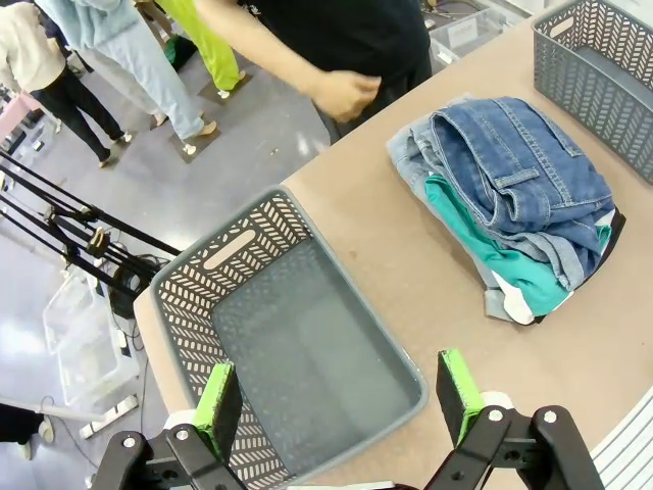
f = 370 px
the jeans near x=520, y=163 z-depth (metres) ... 0.371
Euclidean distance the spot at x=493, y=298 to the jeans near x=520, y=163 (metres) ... 0.162
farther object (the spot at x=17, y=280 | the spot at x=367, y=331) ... spot at x=17, y=280
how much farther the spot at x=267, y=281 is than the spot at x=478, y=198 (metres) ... 0.151
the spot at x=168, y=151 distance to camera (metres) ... 2.268
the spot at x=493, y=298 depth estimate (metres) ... 0.408
